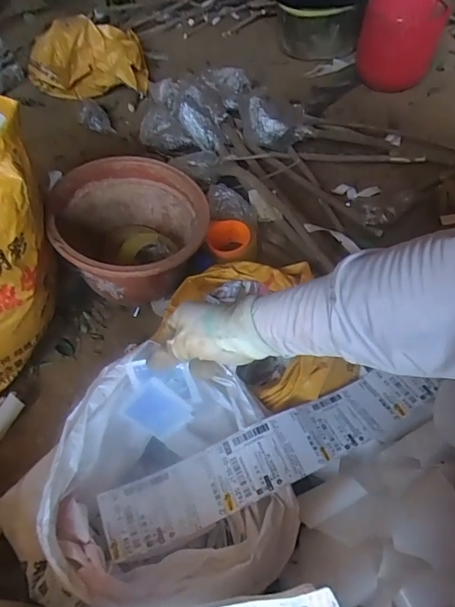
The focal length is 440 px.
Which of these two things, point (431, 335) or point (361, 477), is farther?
point (361, 477)

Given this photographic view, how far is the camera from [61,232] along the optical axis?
688mm

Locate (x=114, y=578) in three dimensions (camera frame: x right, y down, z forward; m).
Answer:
(-0.110, 0.267, 0.431)

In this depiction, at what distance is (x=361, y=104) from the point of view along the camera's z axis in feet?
3.75

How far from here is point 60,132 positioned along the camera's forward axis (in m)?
1.26

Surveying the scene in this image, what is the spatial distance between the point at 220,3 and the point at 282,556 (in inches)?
69.12

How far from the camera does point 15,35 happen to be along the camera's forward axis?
157.6cm

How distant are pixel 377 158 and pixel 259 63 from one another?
0.69m

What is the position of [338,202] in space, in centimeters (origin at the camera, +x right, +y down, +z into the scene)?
(21.9, -19.9, 87.6)

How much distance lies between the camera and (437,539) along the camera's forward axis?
0.46 meters

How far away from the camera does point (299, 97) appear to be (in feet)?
4.36

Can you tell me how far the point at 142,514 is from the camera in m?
0.49

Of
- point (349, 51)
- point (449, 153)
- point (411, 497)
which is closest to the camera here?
point (411, 497)

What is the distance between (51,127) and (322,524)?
126.3 cm

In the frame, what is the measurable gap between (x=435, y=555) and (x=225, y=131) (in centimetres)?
90.9

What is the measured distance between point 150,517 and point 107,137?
0.98m

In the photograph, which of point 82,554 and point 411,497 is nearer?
point 82,554

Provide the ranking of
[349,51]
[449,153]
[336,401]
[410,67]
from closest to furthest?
[336,401] < [449,153] < [410,67] < [349,51]

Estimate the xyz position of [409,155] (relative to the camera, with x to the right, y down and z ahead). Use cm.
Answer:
(38.0, -30.8, 92.6)

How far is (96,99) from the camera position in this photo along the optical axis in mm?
1291

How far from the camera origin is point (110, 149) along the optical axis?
115.4 cm

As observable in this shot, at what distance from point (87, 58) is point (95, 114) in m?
0.30

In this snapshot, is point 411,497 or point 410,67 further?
point 410,67
